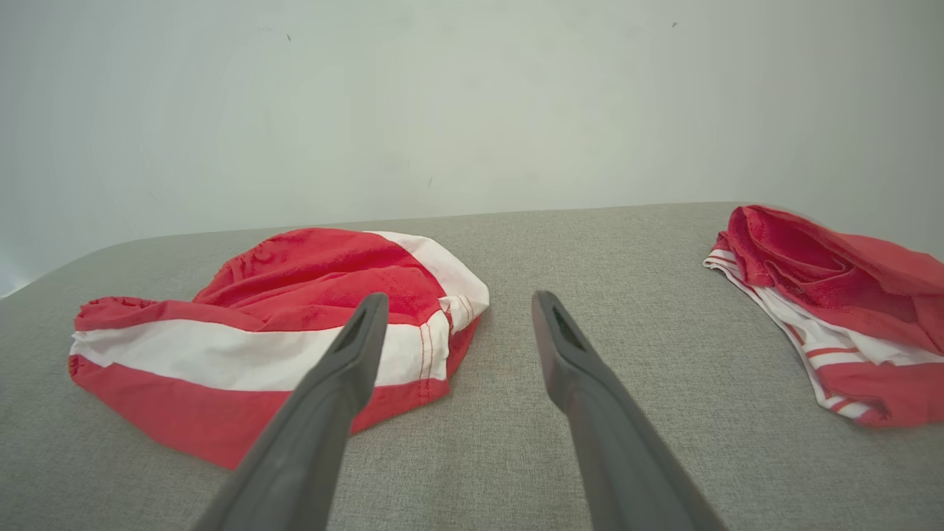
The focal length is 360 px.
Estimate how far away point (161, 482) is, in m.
0.198
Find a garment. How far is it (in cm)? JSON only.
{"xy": [280, 324], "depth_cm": 21.4}
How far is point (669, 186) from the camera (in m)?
0.620
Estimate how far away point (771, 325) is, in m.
0.243
